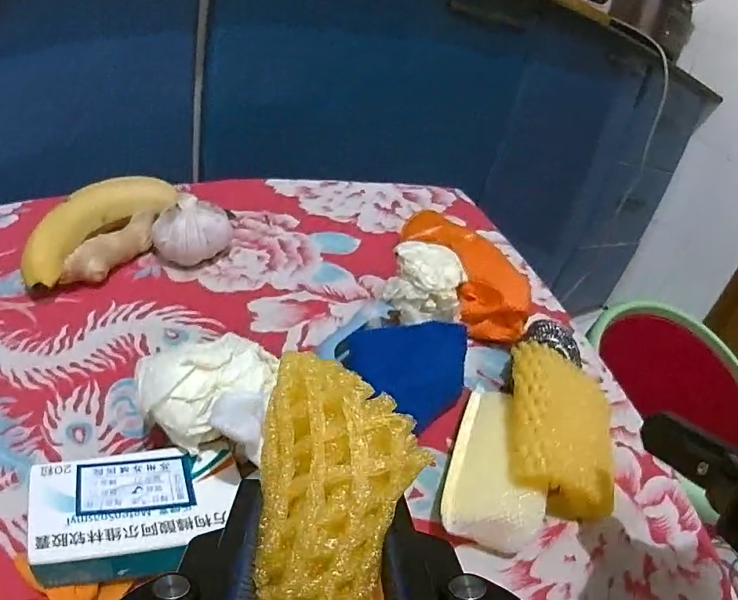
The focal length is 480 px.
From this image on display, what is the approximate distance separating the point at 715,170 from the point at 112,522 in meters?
1.442

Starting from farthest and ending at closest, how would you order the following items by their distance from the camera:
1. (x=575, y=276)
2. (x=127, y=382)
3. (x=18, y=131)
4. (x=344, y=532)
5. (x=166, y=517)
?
(x=575, y=276)
(x=18, y=131)
(x=127, y=382)
(x=166, y=517)
(x=344, y=532)

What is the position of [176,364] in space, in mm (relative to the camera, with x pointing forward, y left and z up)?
(180, 76, -24)

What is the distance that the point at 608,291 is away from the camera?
136.4 centimetres

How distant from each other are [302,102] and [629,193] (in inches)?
35.10

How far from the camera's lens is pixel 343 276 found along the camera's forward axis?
0.340m

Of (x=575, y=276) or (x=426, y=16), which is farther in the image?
(x=575, y=276)

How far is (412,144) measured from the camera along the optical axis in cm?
65.2

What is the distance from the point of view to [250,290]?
12.13 inches

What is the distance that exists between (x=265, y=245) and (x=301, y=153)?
0.263 meters

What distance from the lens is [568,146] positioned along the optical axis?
0.825m

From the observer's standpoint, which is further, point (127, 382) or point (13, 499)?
point (127, 382)

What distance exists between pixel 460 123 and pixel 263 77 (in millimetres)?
307

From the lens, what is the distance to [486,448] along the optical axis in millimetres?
221

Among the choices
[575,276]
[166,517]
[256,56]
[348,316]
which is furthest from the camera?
[575,276]

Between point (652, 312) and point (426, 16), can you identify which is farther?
point (426, 16)

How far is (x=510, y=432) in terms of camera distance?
224 millimetres

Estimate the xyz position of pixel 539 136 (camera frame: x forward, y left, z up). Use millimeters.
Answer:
(770, -296, 288)

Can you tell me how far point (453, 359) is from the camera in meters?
0.253

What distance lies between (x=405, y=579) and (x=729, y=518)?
0.121 metres

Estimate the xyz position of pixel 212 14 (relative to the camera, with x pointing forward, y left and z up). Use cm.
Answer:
(41.1, 14.7, 29.5)

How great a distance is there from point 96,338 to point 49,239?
0.279ft

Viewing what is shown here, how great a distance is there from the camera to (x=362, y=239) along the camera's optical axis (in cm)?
38.5
